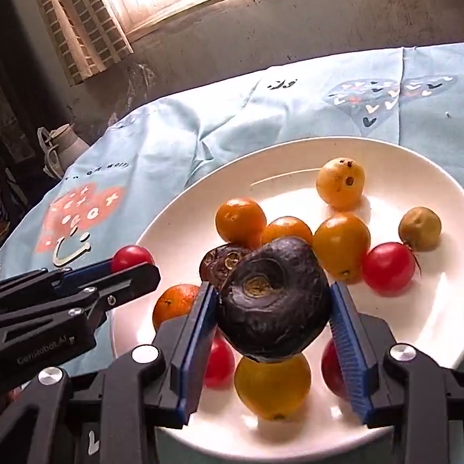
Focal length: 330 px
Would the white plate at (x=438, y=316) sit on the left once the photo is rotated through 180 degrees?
Yes.
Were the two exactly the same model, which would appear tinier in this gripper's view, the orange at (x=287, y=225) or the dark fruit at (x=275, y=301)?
The orange.
